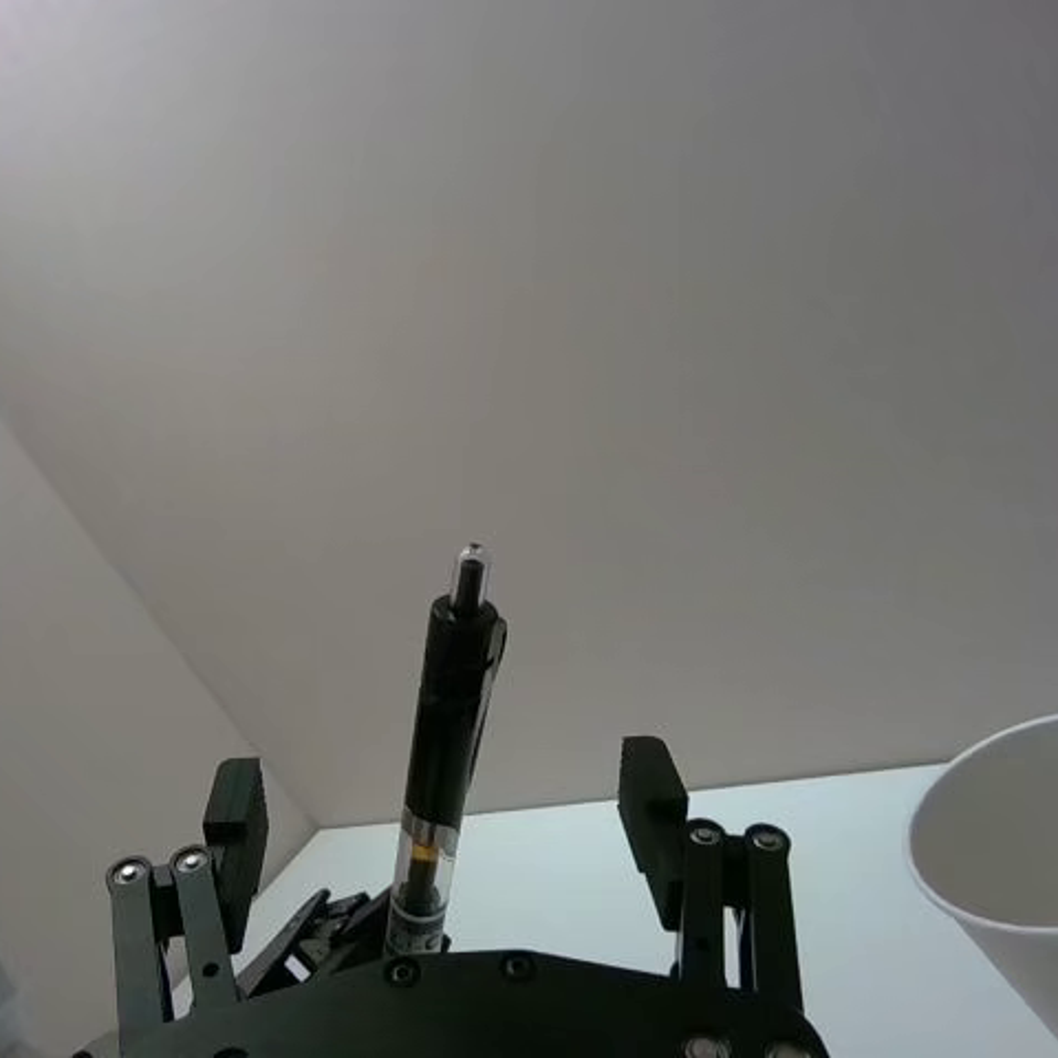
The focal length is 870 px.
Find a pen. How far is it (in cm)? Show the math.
Location: (466, 633)
Edges: (413, 747), (476, 756)
Size in pixels = √((476 − 413)² + (756 − 747)²) = 64 px
True size ≈ 1.1 cm
Depth = focal length × true size / size in pixels = 870 × 1.1 / 64 = 15.0 cm
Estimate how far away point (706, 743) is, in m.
0.544
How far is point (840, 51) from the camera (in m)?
0.318
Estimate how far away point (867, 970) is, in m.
0.380
